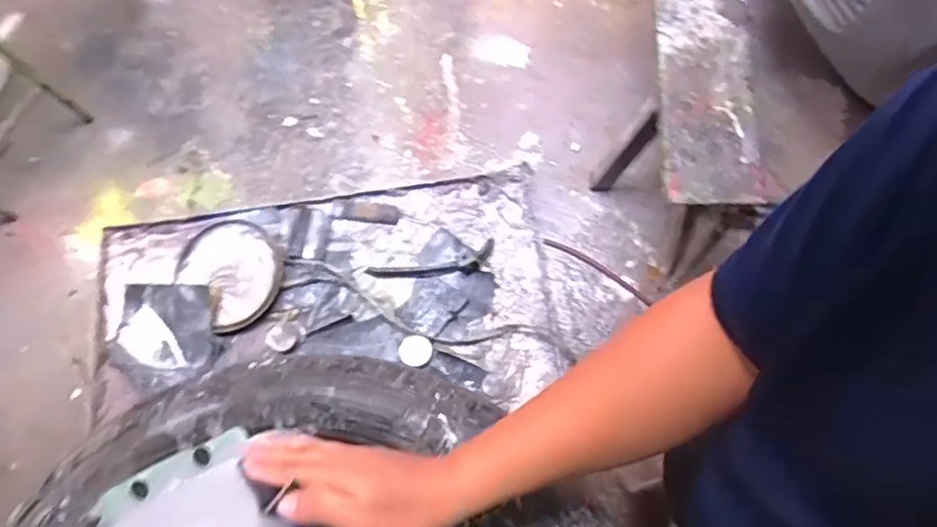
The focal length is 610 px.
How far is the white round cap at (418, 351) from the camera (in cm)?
78.7
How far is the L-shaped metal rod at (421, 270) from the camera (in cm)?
81.8
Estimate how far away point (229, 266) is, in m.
0.827
